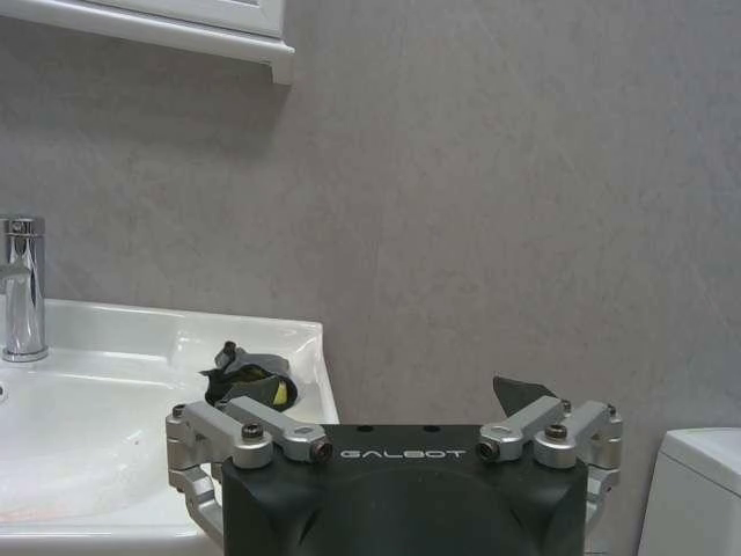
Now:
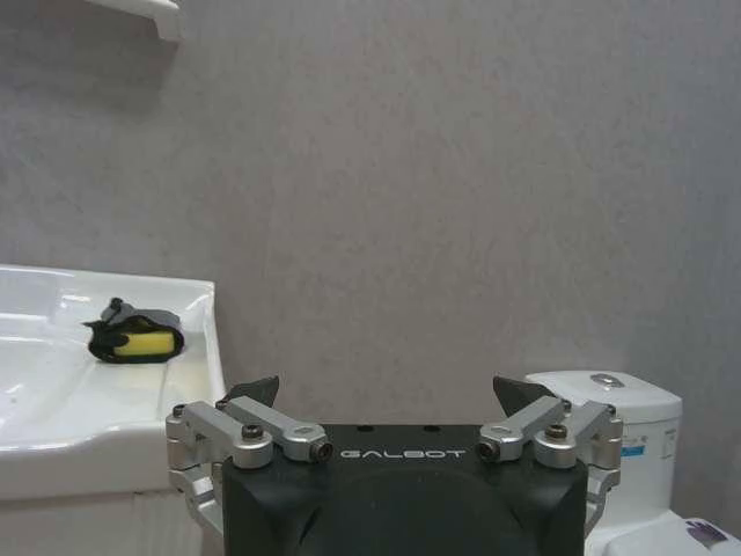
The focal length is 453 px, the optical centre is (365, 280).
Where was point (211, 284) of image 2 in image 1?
[319, 325]
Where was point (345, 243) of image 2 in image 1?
[457, 281]
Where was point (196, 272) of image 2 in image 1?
[304, 313]
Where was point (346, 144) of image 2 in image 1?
[458, 175]
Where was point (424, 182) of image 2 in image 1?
[543, 212]
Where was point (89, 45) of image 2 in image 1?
[210, 95]
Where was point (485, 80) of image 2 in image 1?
[613, 97]
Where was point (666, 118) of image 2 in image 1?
out of view
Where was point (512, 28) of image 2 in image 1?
[644, 36]
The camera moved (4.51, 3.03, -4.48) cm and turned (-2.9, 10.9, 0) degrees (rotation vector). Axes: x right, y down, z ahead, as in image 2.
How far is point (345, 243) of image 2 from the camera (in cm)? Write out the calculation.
In image 1: (457, 281)
Lens distortion: small
Without the rotation = (457, 281) rotated by (2.9, -10.9, 0) degrees = (370, 258)
Shift in x = 370 - 345 = 25 px
Pixels from centre = 370 - 365 = 5 px
Depth = (focal length * move right - pixels from centre * move ahead) / shift = (453 * 4.51 - 5 * (-4.48)) / 25 = (2043.03 - (-22.4)) / 25 = 2065.43 / 25 = 82.6 cm
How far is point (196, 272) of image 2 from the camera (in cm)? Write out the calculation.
In image 1: (304, 313)
Lens distortion: small
Without the rotation = (304, 313) rotated by (2.9, -10.9, 0) degrees = (213, 291)
Shift in y = 291 - 272 = 19 px
Pixels from centre = 291 - 280 = 11 px
Depth = (focal length * move down - pixels from centre * move ahead) / shift = (453 * 3.03 - 11 * (-4.48)) / 19 = (1372.59 - (-49.28)) / 19 = 1421.87 / 19 = 74.8 cm
